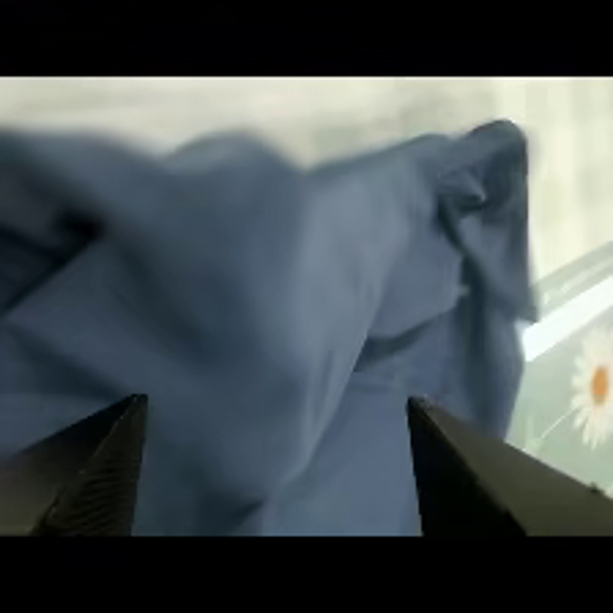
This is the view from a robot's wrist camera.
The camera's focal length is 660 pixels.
Checking the spot at [518, 162] against the spot at [198, 455], the one with less depth is the spot at [198, 455].
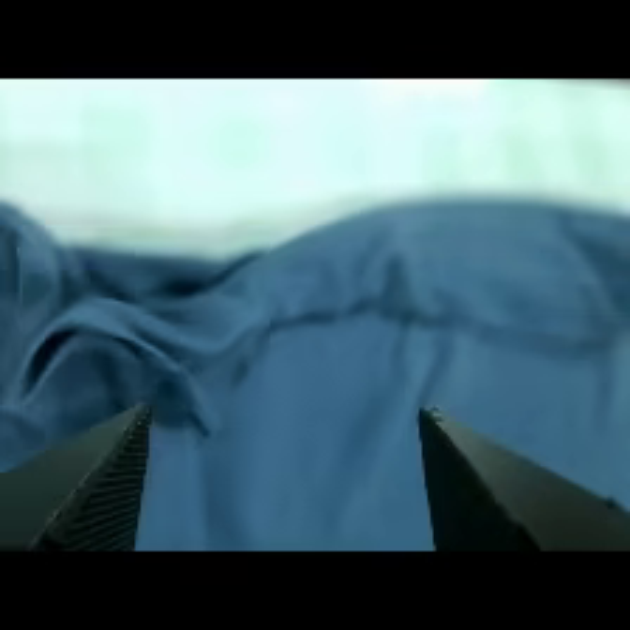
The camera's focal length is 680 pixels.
Checking the spot at [499, 257] against the spot at [232, 203], the one with less depth is the spot at [232, 203].
